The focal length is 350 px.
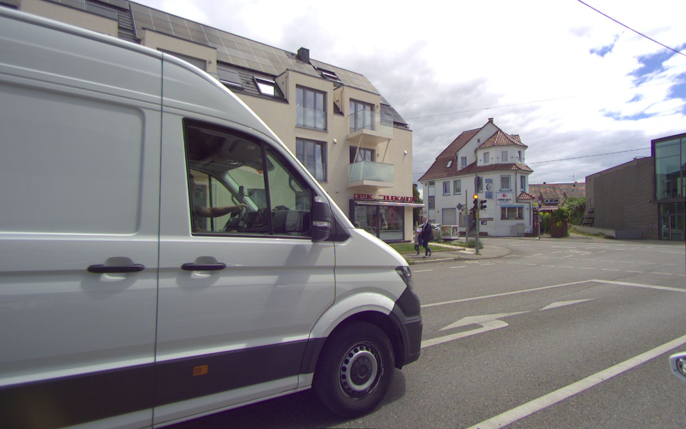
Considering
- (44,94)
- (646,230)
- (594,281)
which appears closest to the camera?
(44,94)

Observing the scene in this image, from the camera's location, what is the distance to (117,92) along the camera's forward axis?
200cm

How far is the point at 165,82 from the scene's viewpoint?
7.15ft

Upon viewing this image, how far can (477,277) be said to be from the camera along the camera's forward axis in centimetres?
994

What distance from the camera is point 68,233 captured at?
181 cm

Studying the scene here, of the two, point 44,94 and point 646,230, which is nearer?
point 44,94

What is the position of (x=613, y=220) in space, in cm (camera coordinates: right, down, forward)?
(3130, 43, 4116)

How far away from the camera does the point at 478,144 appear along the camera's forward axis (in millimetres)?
42811

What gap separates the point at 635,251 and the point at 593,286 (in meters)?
13.5

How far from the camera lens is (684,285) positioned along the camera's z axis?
854cm

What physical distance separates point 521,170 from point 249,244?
147ft

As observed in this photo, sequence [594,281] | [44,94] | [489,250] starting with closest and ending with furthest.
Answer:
[44,94] → [594,281] → [489,250]

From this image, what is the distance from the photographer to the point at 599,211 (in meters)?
45.6

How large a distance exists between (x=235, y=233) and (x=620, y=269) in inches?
533

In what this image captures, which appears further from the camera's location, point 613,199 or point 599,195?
point 599,195

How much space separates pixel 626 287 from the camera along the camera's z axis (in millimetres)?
8236

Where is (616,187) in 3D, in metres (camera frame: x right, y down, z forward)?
(31.42, -3.33, 40.72)

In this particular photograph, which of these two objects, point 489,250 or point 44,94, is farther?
point 489,250

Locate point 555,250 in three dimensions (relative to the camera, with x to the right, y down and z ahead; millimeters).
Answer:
(12018, 1811, 20103)

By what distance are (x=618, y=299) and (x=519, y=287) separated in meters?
1.91

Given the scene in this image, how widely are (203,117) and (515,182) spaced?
4351 centimetres

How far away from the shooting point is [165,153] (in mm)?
3530

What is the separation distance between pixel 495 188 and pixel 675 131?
16372 millimetres
